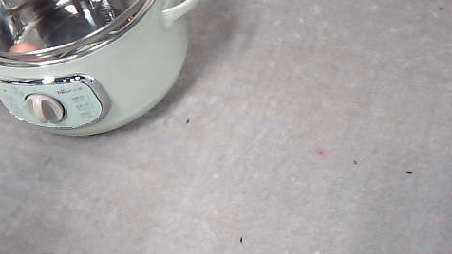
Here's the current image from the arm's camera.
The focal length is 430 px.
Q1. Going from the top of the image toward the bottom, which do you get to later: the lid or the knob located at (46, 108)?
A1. the knob

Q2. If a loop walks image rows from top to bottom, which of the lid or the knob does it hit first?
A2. the lid

